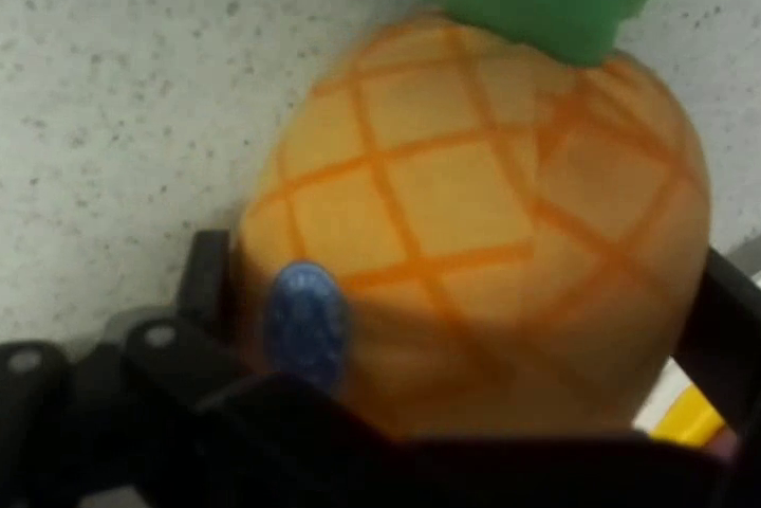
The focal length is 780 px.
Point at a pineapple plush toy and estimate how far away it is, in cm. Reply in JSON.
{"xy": [475, 227], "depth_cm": 12.1}
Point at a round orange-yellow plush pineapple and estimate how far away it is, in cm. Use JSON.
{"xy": [484, 184], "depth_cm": 12.3}
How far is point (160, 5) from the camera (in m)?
0.159
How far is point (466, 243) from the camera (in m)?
0.120
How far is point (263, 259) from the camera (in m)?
0.140
